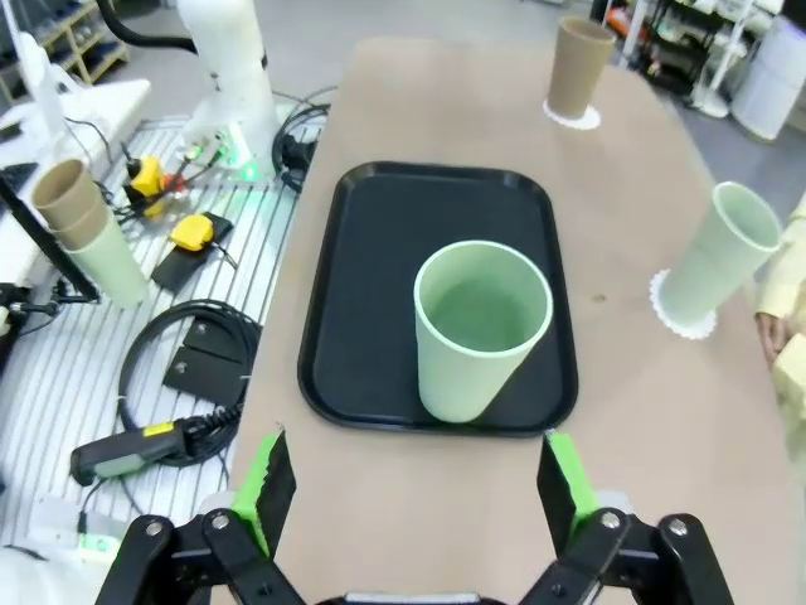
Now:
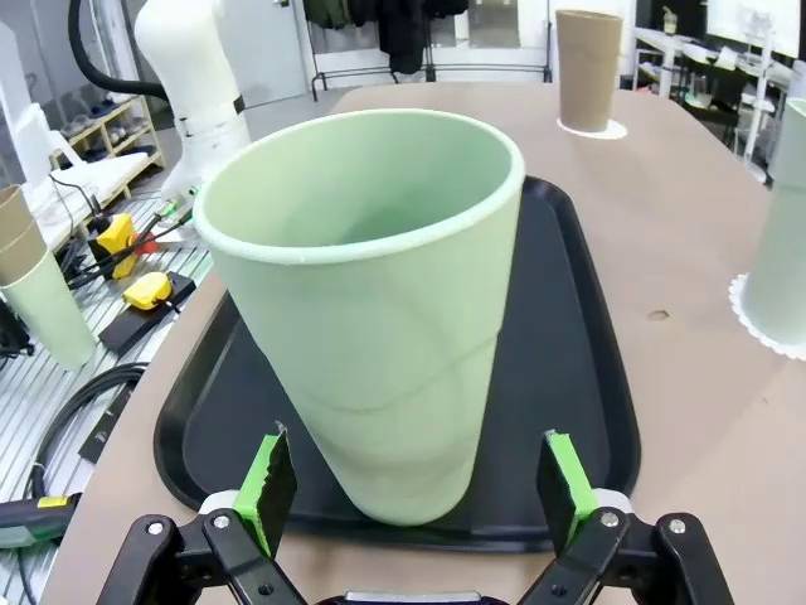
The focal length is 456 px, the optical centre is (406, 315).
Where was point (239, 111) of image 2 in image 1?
[265, 67]
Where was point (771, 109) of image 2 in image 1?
[742, 53]
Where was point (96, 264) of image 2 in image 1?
[130, 205]
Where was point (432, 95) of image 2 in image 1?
[434, 60]
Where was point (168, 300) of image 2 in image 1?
[213, 241]
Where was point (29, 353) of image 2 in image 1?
[97, 302]
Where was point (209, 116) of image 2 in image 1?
[239, 74]
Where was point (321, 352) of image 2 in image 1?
[472, 374]
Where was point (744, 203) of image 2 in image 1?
[681, 204]
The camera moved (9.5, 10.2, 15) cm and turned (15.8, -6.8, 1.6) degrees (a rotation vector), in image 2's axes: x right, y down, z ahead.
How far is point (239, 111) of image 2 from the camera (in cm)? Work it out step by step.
Match in image 1: (265, 67)
Lens distortion: too large to triangulate
Depth ≈ 61.8 cm
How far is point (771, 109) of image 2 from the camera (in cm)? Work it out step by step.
Match in image 1: (742, 53)
Lens distortion: too large to triangulate
Depth ≈ 182.7 cm
